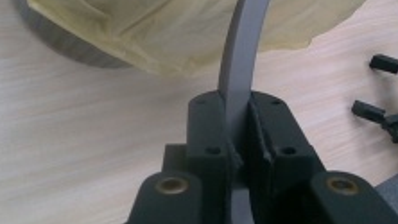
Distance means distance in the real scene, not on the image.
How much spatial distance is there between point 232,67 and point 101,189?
0.866 ft

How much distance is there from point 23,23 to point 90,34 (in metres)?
0.12

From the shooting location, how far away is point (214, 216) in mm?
81

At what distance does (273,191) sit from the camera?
8.0 centimetres

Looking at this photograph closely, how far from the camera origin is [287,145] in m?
0.08

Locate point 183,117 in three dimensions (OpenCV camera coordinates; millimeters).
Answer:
(-15, 5, 391)

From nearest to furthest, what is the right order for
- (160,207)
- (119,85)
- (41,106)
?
(160,207) → (41,106) → (119,85)

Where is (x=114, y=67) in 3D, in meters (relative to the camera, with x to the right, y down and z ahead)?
(-0.078, -0.041, 0.356)

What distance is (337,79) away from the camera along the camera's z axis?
0.53 m

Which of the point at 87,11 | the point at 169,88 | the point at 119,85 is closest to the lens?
the point at 87,11

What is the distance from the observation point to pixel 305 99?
49.2 centimetres

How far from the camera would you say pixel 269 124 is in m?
0.09

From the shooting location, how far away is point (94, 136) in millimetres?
340

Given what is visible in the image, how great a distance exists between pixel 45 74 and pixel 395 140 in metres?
0.43

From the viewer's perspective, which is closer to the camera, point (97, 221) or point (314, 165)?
point (314, 165)

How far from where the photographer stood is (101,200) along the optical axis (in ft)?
1.10

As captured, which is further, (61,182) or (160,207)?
(61,182)

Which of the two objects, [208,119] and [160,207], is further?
[208,119]

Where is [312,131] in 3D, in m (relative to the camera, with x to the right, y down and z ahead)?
(0.143, 0.025, 0.490)

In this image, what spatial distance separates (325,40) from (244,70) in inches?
18.11

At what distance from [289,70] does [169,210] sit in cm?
43.8

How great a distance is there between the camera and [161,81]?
383 mm
